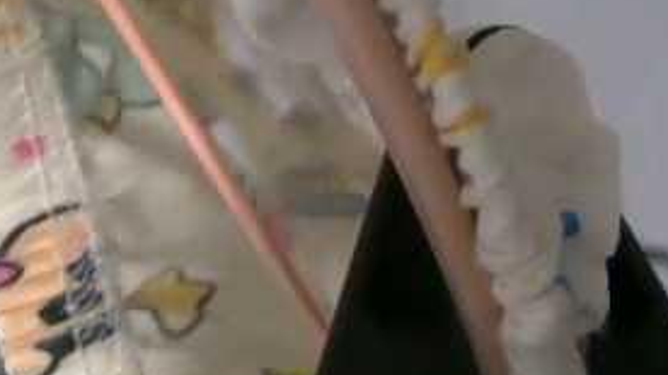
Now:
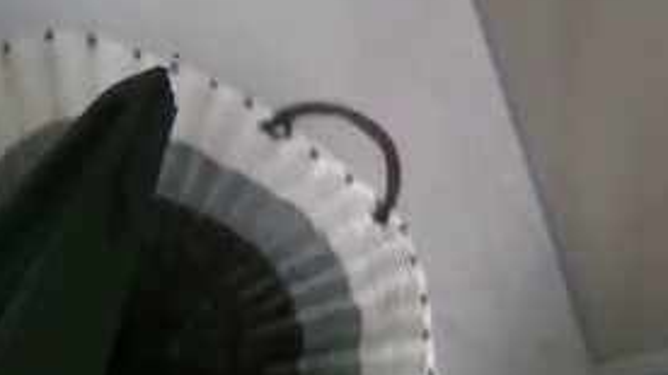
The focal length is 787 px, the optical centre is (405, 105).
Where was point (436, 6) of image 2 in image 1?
out of view
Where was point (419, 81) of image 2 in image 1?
out of view
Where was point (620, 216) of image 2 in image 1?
out of view
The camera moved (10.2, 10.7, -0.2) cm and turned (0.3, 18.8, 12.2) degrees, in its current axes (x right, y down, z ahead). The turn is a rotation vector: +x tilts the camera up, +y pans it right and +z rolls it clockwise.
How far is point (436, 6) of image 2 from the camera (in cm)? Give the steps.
Match in image 1: out of view, so can't triangulate
Depth by eye ≈ 145.6 cm
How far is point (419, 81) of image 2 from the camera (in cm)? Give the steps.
Match in image 1: out of view, so can't triangulate
Depth by eye ≈ 137.5 cm
